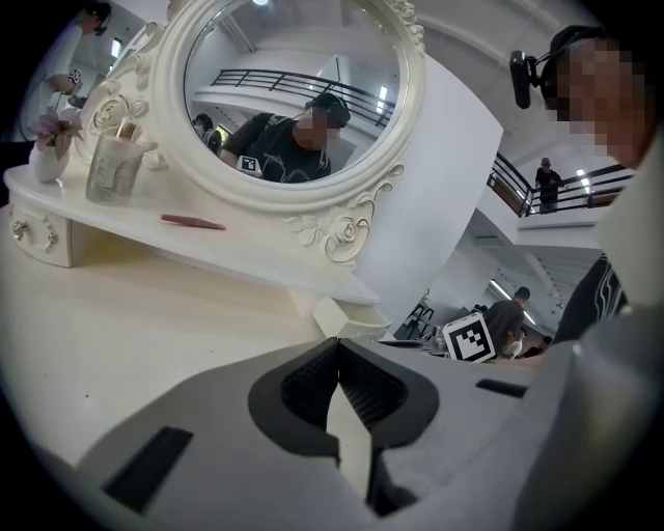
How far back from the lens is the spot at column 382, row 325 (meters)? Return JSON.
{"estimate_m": 0.298}
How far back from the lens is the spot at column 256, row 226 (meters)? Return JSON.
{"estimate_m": 0.265}
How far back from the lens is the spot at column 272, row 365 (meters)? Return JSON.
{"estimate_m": 0.064}
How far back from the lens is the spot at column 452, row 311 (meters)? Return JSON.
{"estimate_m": 3.114}
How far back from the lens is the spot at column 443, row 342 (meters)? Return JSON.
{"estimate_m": 0.189}
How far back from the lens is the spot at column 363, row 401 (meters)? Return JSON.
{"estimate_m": 0.073}
